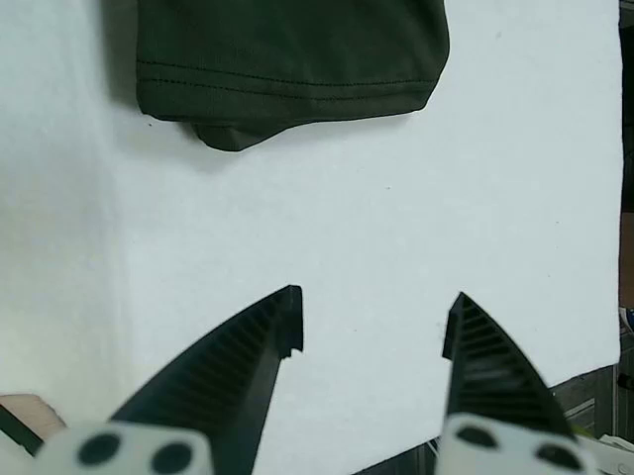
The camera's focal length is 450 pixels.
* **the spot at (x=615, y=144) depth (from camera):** 37.0 centimetres.
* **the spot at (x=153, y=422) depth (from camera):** 8.1 centimetres.
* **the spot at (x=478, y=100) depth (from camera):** 29.5 centimetres.
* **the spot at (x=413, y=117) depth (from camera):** 27.0 centimetres.
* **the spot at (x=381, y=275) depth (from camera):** 26.6 centimetres.
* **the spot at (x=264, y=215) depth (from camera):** 22.9 centimetres.
